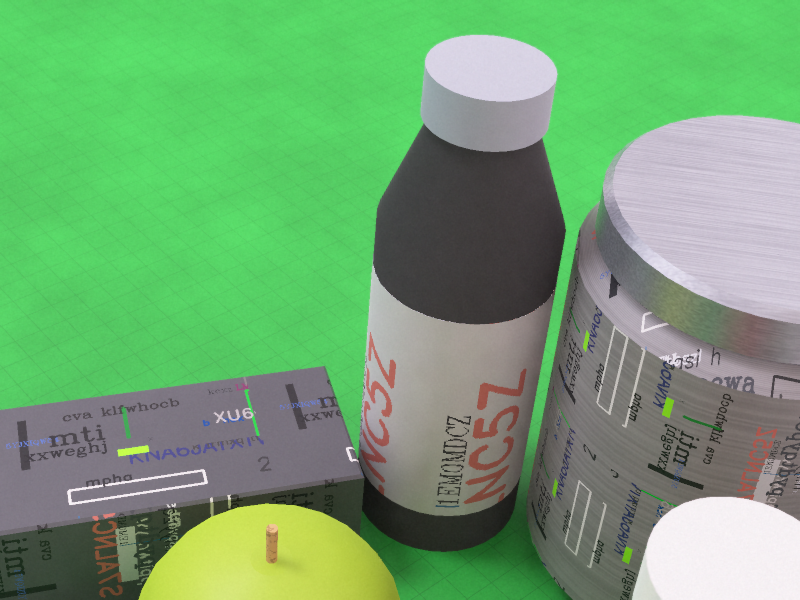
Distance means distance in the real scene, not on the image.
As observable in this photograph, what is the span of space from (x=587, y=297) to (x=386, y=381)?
0.06m

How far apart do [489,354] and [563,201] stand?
194 millimetres

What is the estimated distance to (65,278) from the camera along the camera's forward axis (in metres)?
0.45

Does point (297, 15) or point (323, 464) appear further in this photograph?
point (297, 15)

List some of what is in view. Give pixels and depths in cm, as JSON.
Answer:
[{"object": "bottle", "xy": [461, 298], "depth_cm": 31.5}]

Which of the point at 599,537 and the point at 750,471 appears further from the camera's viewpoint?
the point at 599,537

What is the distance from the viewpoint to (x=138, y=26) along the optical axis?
0.59 meters

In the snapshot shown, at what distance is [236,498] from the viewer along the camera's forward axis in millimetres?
337

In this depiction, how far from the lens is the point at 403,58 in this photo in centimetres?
58.7

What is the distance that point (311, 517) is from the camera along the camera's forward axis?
0.31 m

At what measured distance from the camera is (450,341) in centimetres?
32.4

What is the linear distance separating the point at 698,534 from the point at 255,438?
16.9cm

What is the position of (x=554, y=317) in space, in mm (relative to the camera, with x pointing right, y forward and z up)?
(53, 456, -6)

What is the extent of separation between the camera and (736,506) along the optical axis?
0.21 metres

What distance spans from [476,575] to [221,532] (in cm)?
9.4

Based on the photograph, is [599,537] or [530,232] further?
[599,537]

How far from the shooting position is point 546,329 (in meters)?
0.34

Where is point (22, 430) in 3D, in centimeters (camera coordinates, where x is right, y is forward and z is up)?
(-9.8, 34.9, -3.4)
